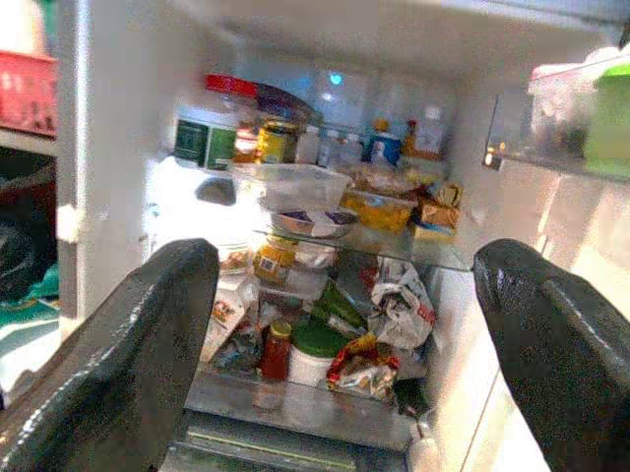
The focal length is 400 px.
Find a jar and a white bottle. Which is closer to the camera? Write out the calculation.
Jar: pixel (274, 364), depth ≈ 62.6 cm
White bottle: pixel (307, 151), depth ≈ 75.4 cm
Comparison: 62.6 < 75.4
Closer: jar
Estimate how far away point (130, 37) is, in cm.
44.8
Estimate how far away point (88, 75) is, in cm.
40.3
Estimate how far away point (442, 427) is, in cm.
53.0
